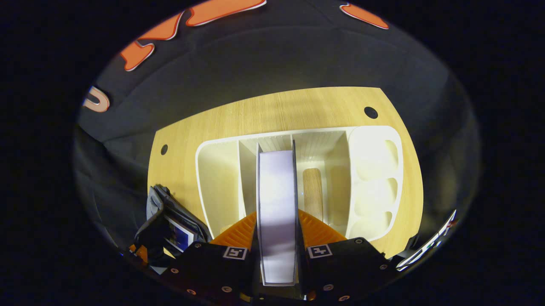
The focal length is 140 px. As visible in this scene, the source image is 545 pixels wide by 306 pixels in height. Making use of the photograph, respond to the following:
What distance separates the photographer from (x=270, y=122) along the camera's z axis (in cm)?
42.2

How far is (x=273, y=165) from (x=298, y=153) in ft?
0.535

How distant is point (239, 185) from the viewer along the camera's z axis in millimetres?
374

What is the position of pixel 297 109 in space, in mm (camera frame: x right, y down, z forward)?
(78, -174, 417)

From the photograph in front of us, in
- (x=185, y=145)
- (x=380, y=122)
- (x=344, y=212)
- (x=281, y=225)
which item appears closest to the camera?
(x=281, y=225)

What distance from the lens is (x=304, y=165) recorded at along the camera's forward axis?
0.347m

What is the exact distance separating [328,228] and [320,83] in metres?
0.484

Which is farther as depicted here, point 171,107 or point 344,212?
point 171,107

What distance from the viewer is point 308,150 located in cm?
25.9

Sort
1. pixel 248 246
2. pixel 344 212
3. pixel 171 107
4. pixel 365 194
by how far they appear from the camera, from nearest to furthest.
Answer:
pixel 248 246, pixel 365 194, pixel 344 212, pixel 171 107

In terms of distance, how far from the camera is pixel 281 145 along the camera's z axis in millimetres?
226

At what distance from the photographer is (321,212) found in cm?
30.9

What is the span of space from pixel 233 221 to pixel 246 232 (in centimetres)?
26.2

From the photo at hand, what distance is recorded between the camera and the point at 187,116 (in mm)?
497

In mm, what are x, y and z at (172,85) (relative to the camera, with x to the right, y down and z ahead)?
(-313, -249, 277)

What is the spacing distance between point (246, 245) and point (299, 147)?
19.9 centimetres

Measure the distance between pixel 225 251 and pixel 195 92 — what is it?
1.586ft

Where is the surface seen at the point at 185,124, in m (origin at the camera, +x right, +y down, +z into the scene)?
(-0.399, -0.166, 0.512)

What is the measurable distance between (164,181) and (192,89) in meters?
0.444

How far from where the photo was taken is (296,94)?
43.4 cm

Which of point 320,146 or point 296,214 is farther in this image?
point 320,146

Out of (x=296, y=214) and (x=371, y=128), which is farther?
(x=371, y=128)

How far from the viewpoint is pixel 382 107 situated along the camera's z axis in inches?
13.93
